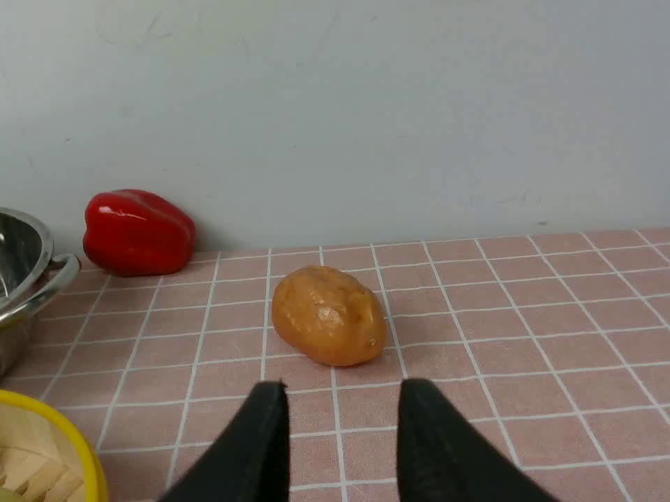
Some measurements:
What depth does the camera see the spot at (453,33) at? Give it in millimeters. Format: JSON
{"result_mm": 521}
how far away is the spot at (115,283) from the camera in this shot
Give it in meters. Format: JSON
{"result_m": 0.555}
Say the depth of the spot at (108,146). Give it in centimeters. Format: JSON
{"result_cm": 56.3}
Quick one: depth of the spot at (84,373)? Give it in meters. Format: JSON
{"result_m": 0.440}
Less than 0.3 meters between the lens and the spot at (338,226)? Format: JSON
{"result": false}
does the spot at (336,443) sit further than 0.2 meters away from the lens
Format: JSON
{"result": true}
